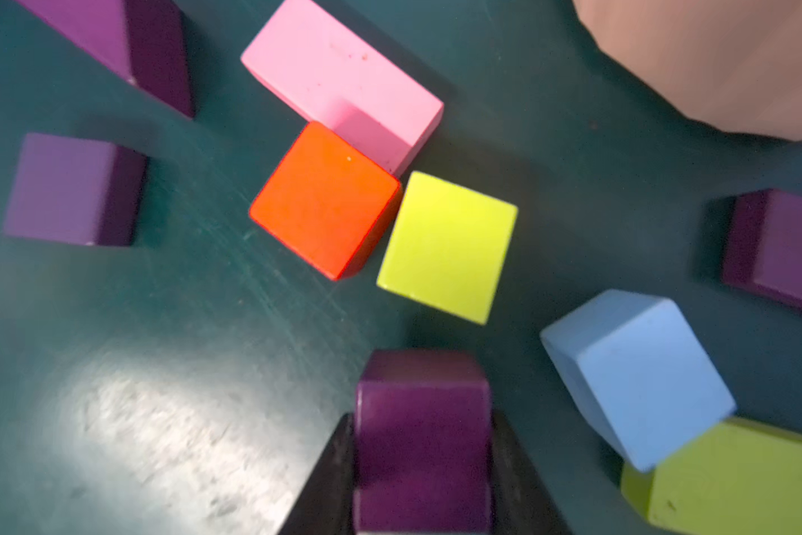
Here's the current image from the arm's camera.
Q1. Let's figure out how wide the yellow block seen at 444,257 is. I need it in m.
A1. Approximately 0.029 meters

